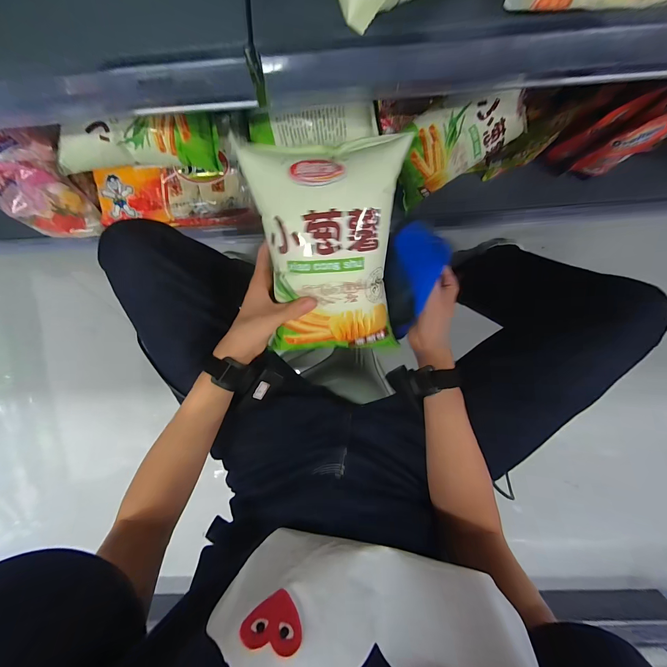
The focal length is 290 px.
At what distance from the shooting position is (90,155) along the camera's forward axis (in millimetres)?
481

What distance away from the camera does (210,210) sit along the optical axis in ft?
1.947

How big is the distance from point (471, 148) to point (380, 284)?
0.373m

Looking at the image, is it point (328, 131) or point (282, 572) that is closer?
point (282, 572)

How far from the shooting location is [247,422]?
16.44 inches

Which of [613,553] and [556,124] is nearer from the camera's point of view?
[556,124]

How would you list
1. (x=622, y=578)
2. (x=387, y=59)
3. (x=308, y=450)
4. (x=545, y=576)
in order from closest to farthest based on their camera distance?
(x=387, y=59), (x=308, y=450), (x=622, y=578), (x=545, y=576)

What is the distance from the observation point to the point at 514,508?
1398 mm

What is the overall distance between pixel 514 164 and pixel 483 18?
359mm

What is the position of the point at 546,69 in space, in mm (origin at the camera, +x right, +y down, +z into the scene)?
(227, -281, 314)

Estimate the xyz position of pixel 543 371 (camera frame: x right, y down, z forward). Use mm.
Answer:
(325, 59, 455)

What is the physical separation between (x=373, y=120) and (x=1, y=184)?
2.329ft

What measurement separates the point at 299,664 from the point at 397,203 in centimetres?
70.3

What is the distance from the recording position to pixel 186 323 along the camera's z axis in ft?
1.252

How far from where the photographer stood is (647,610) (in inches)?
38.35

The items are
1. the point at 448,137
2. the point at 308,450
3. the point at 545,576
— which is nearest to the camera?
the point at 308,450

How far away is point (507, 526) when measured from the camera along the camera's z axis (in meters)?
1.402

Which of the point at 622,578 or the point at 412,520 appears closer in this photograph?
the point at 412,520

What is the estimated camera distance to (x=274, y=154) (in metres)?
0.284

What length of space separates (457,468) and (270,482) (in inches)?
9.89

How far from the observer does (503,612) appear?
0.222m

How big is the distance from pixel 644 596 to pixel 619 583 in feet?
0.216

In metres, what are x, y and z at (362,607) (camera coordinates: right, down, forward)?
(0.022, 0.203, 0.218)
